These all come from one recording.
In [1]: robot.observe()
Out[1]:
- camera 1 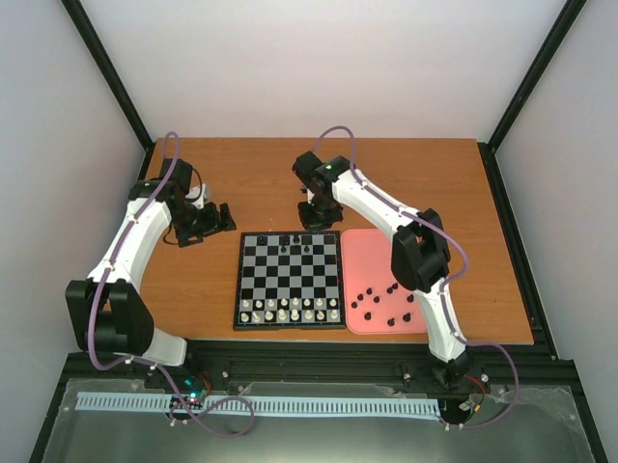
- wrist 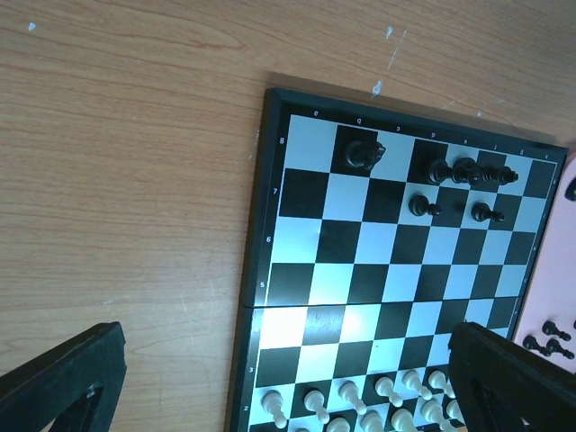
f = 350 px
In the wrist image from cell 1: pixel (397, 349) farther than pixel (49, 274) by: 3.5 inches.
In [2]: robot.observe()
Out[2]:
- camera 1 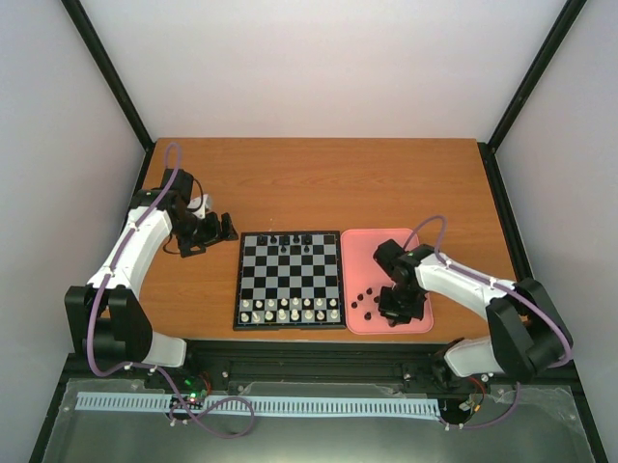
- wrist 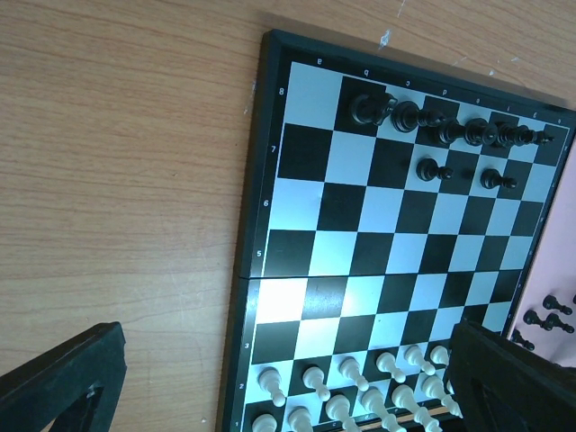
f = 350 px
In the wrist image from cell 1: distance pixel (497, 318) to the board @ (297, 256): 8.8 inches.
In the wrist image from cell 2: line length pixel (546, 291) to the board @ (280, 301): 12.4 inches.
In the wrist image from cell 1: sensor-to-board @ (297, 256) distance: 9.4 inches.
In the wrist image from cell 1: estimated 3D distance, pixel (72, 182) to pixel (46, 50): 2.7 inches.
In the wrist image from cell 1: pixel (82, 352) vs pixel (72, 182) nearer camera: Pixel (82, 352).
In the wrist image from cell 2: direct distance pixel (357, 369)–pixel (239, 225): 5.7 inches.
